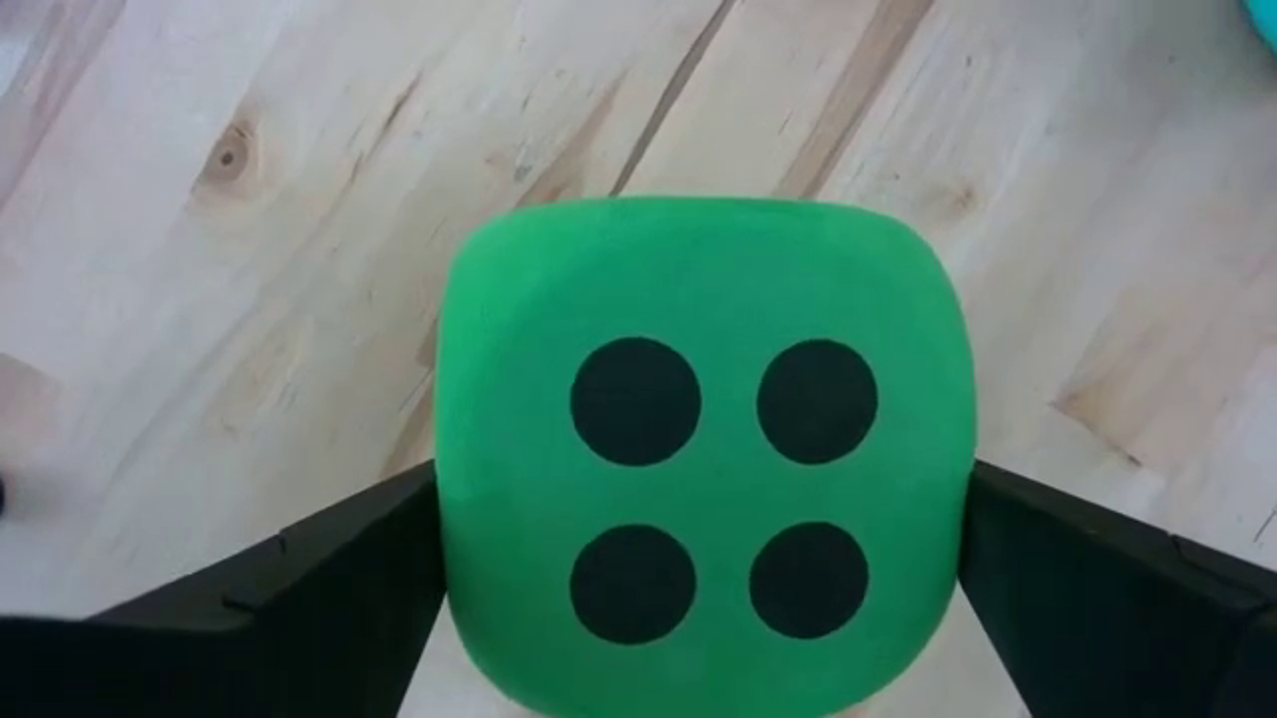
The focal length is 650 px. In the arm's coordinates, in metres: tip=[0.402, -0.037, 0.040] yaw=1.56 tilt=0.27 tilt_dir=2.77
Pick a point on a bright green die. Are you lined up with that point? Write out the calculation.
Bright green die: pixel (707, 385)
Where the gripper would land: (704, 476)
Gap right in the picture ~ -0.004 m
Gap up in the picture ~ 0.019 m
Picture right, in the arm's axes = (cos(yaw), sin(yaw)) = (cos(1.56), sin(1.56)) = (0.011, 1.000)
Picture up, in the arm's axes = (-sin(yaw), cos(yaw)) = (-1.000, 0.011)
Move = gap right * picture right + gap up * picture up = -0.004 * (0.011, 1.000) + 0.019 * (-1.000, 0.011) = (-0.019, -0.004) m
Target = tip + move = (0.402, -0.037) + (-0.019, -0.004) = (0.383, -0.041) m
Distance to move = sqrt((-0.019)**2 + (-0.004)**2) = 0.019 m
Lined up (within 0.02 m)? 0.019 < 0.02, so yes
